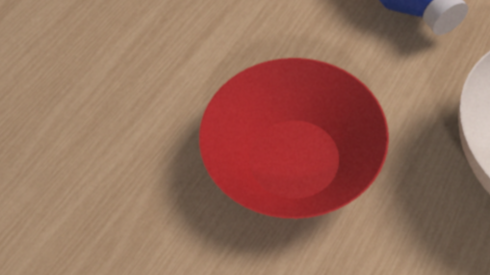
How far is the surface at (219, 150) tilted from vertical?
39 deg
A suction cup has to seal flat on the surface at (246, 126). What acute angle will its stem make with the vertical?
50 deg
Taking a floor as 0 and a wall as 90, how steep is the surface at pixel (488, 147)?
41 deg
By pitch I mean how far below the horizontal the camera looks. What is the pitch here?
58 deg
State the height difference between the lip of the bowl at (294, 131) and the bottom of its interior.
3.4 cm
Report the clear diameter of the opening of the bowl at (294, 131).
11.6 cm
